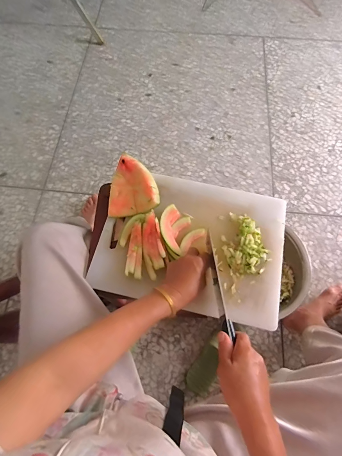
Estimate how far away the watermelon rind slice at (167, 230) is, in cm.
58.0
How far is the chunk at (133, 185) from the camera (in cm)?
61.7
